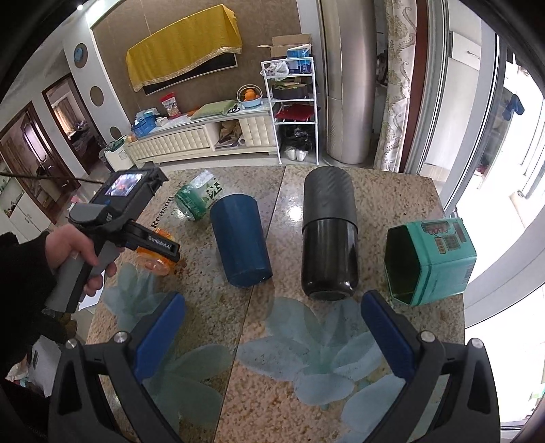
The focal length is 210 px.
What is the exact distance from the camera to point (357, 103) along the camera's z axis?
106.2 cm

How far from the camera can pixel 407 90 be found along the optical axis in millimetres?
804

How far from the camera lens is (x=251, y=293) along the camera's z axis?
27.5 cm

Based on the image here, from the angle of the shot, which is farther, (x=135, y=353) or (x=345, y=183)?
(x=345, y=183)

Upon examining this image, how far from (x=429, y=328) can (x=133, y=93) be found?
271.0cm

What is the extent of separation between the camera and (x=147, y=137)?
1.665 m

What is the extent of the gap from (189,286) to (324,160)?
147.3 centimetres

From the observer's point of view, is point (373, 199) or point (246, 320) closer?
point (246, 320)

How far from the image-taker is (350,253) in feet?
0.721

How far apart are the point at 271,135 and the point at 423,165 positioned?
1.195 metres

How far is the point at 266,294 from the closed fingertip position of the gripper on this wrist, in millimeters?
150

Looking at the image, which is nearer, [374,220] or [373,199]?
[374,220]

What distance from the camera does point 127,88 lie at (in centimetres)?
143.3

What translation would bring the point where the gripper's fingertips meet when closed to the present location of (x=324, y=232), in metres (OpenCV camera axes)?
(0.055, -0.037, 0.103)

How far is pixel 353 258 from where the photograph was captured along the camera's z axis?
0.220 metres

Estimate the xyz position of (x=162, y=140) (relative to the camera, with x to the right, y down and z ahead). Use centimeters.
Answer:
(-108.9, -89.6, 168.3)

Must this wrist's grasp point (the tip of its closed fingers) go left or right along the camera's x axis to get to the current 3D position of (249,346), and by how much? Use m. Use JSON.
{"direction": "left", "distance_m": 0.032}

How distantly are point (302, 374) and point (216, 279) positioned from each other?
7.05 inches

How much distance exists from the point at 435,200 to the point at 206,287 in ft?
1.421

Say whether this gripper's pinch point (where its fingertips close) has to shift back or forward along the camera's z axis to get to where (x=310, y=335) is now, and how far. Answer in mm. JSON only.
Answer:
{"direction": "forward", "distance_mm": 101}

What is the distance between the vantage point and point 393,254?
0.752 ft

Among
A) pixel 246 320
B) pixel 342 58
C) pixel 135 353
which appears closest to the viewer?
pixel 135 353

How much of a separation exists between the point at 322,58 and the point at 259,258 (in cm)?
138.7

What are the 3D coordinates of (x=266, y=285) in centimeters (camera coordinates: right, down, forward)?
(-1.1, 7.2, 27.8)

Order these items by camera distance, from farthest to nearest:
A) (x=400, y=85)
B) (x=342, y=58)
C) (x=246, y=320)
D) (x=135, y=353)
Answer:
1. (x=342, y=58)
2. (x=400, y=85)
3. (x=246, y=320)
4. (x=135, y=353)

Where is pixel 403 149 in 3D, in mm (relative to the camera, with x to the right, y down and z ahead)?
(906, -584, 1188)

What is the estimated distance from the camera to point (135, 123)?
169.0 cm
